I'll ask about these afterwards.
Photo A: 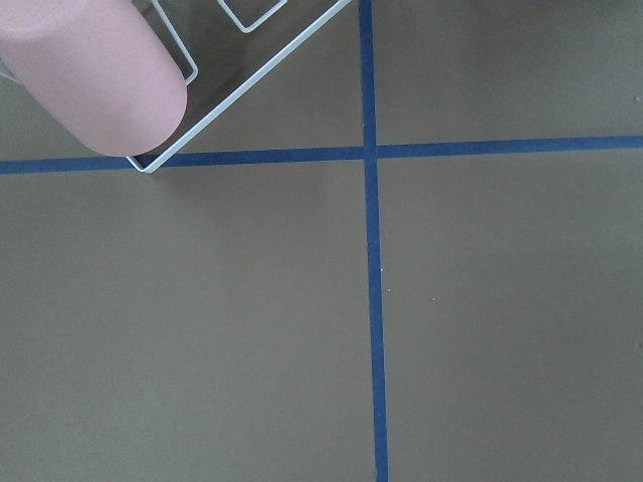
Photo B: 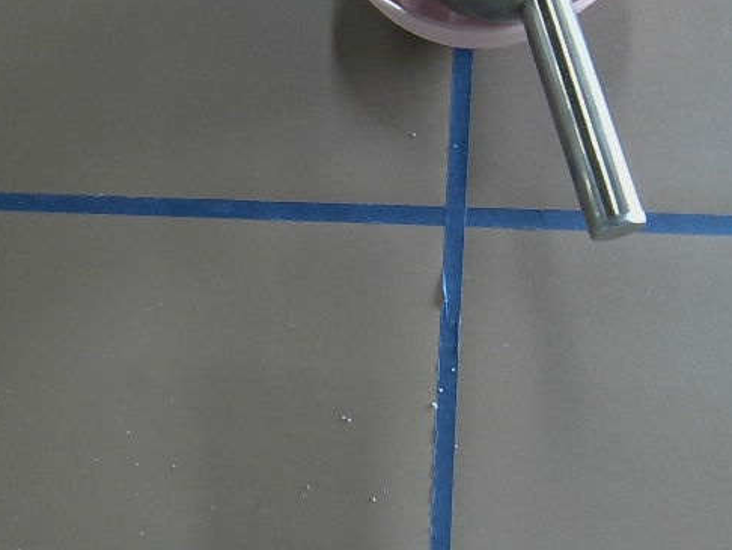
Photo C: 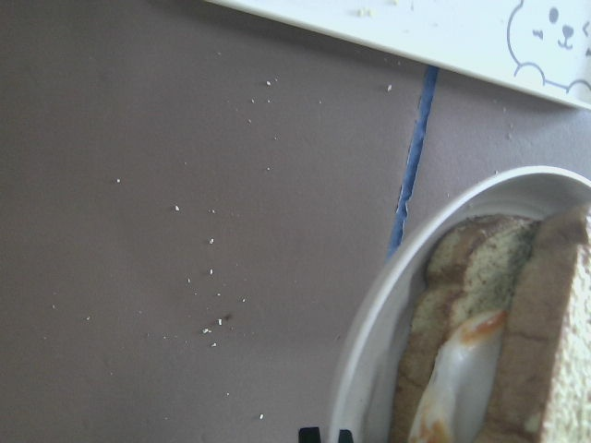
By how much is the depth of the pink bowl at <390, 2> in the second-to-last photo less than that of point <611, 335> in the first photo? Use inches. 2.4 inches
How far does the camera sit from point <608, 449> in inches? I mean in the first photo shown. 14.6 inches
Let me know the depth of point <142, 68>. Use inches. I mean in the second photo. 14.7 inches
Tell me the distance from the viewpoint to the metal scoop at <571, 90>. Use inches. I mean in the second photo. 9.7 inches
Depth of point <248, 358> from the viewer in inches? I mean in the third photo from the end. 14.4 inches
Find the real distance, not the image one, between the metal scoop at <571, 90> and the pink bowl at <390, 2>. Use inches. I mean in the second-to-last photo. 3.9 inches
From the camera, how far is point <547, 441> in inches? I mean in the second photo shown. 13.4 inches
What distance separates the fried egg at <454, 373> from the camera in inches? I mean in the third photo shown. 6.3 inches
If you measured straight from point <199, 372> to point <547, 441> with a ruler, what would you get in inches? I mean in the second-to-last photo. 7.0 inches
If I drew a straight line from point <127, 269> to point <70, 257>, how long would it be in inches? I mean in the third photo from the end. 1.7 inches
